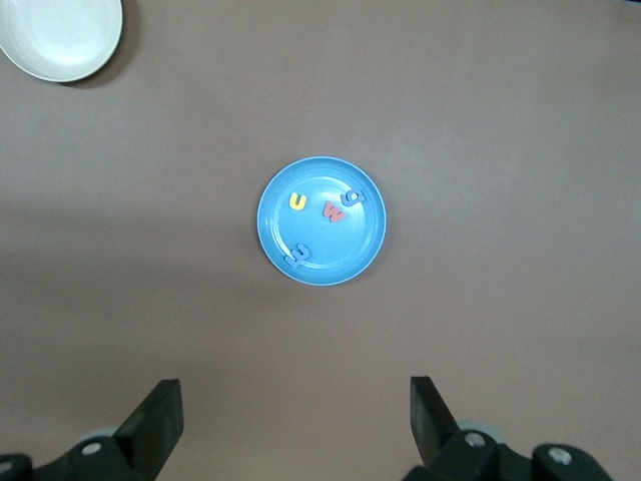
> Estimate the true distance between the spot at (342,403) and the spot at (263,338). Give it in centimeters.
17.1 cm
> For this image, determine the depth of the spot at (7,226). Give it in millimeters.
632 mm
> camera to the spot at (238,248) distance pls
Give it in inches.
24.6 in
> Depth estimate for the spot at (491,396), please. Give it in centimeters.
63.7 cm
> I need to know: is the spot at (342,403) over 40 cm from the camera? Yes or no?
yes
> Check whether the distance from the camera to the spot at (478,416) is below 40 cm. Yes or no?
no
